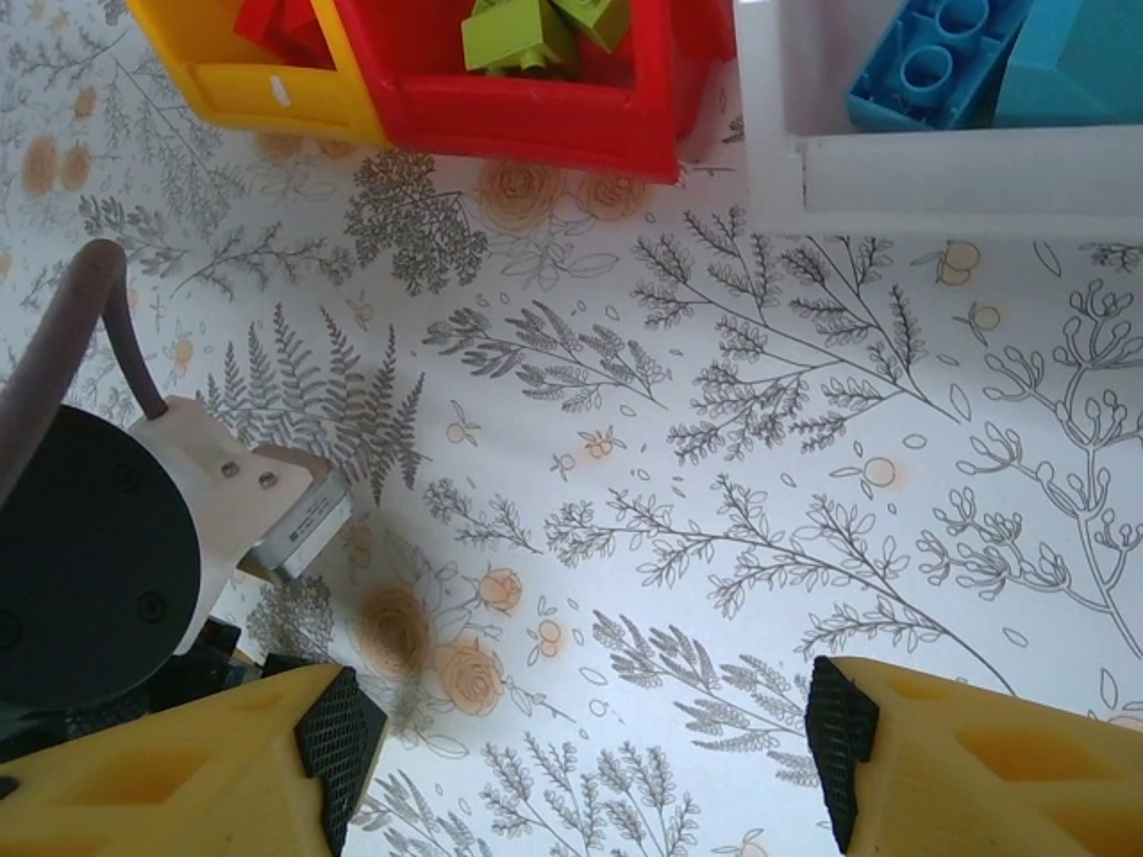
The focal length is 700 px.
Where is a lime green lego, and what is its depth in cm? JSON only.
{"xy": [518, 34], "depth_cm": 24.3}
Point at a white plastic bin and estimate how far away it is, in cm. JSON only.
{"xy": [824, 177], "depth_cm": 19.1}
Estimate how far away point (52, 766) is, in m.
0.065
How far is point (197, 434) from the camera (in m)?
0.233
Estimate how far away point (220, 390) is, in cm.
35.1
